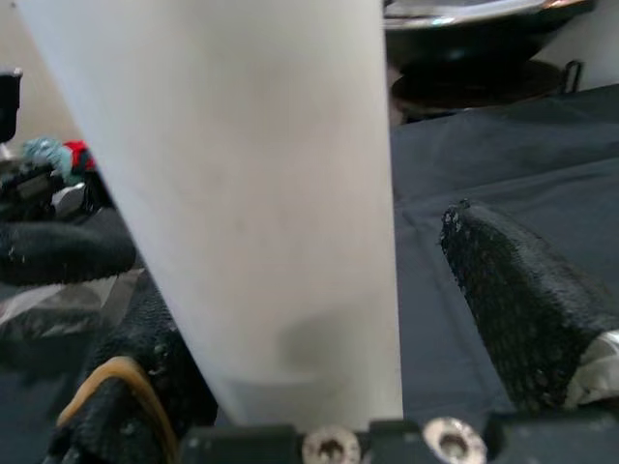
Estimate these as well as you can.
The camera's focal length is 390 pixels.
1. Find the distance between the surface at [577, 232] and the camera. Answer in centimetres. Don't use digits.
thirty centimetres
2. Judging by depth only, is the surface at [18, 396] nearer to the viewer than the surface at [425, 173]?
yes
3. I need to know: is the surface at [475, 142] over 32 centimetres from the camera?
yes
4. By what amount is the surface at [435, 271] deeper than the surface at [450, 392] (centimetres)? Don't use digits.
eight centimetres
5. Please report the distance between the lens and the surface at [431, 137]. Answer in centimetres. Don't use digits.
forty-nine centimetres
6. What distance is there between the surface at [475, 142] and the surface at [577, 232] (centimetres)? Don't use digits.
nineteen centimetres
